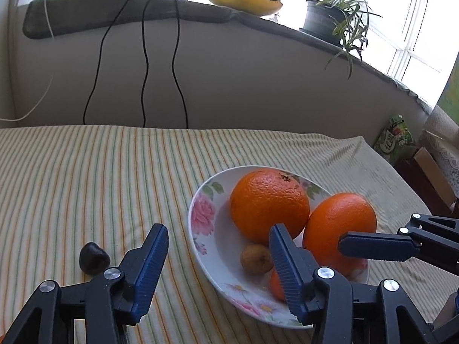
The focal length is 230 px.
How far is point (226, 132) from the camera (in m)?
0.36
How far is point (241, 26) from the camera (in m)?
0.41
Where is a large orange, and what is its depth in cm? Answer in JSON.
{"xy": [266, 197], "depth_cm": 18.0}
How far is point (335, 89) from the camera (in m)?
0.57
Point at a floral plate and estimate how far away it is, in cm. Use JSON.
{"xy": [215, 237], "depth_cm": 18.8}
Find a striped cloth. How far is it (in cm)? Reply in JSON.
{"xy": [23, 197], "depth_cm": 17.6}
